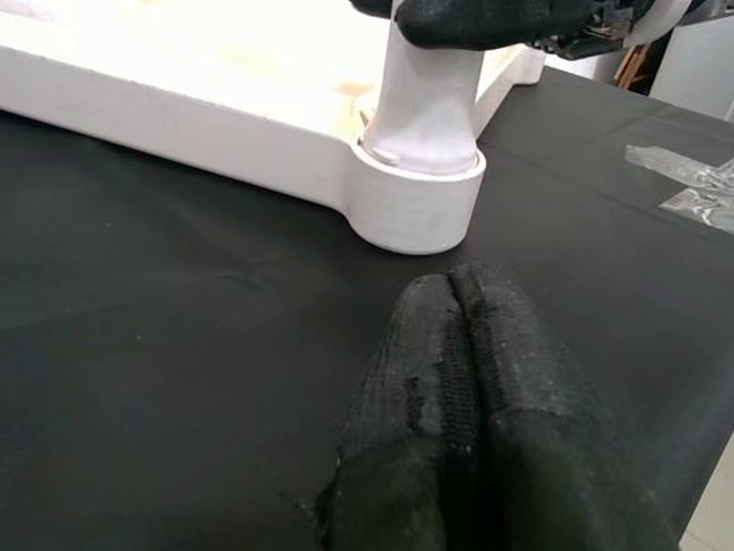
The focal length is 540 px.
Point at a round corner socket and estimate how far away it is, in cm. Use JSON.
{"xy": [407, 213], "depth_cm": 23.3}
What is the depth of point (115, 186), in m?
0.26
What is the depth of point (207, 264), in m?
0.22
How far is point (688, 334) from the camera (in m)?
0.23
